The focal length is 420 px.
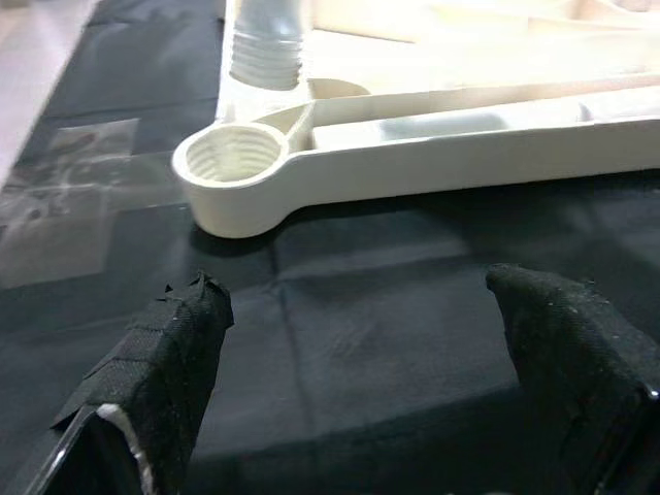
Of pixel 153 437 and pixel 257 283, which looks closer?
pixel 153 437

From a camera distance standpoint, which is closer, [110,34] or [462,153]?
[462,153]

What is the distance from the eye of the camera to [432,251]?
213mm

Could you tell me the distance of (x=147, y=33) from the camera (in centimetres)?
39.3

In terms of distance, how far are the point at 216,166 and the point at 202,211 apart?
26 millimetres

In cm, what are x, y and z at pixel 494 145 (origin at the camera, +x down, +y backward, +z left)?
(-5.1, -20.9, -8.0)

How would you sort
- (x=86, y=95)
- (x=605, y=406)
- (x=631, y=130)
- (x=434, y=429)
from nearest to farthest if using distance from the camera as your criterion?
(x=605, y=406) → (x=434, y=429) → (x=631, y=130) → (x=86, y=95)

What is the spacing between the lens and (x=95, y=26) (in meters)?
0.403

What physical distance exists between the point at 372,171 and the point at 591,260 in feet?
0.390

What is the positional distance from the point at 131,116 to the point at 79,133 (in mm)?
36

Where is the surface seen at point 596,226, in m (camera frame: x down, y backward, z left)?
(-0.012, -0.225, -0.141)

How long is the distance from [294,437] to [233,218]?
0.101m

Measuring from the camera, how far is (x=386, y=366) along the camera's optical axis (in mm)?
174

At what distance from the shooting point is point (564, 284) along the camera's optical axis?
82 millimetres

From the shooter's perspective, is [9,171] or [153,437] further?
[9,171]

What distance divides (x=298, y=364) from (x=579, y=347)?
0.400 ft

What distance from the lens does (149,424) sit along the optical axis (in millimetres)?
64

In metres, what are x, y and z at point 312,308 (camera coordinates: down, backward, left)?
(0.027, -0.190, 0.009)

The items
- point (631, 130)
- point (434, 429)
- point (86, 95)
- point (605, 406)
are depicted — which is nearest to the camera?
point (605, 406)

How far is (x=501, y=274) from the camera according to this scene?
100mm

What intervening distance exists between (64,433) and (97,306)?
156 mm

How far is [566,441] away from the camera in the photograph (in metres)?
0.073

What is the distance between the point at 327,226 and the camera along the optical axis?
222mm
